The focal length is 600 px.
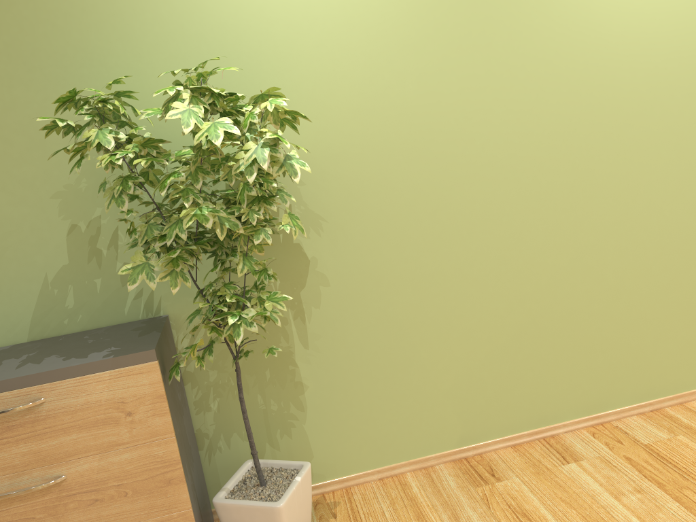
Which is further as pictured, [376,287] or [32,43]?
[376,287]

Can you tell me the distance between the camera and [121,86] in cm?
234

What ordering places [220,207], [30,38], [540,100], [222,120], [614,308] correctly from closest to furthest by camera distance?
[222,120]
[220,207]
[30,38]
[540,100]
[614,308]

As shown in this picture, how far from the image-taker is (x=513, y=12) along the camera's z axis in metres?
2.58

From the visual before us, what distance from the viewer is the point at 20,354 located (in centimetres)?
225

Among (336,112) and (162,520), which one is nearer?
(162,520)

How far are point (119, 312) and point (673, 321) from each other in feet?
8.56

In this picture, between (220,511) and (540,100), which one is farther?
(540,100)

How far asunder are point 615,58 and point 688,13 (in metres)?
0.40

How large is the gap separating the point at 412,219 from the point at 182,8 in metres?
1.26

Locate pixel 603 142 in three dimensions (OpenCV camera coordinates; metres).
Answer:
(1.17, -0.54, 2.76)

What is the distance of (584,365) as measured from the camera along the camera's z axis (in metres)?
2.94

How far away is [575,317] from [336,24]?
68.1 inches

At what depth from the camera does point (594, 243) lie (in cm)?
284

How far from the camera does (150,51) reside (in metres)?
2.33

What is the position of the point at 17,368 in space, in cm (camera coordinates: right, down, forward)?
(-114, 37, 208)

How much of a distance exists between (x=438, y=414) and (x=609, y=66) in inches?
69.4

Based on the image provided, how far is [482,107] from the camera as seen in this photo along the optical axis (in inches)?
103

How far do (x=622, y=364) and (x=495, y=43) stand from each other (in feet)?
5.46

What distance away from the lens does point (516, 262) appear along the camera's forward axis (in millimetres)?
2780

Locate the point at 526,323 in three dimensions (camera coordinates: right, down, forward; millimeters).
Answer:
(841, 293, 2843)

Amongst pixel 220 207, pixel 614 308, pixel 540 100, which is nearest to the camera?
pixel 220 207

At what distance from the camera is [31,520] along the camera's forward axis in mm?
2074
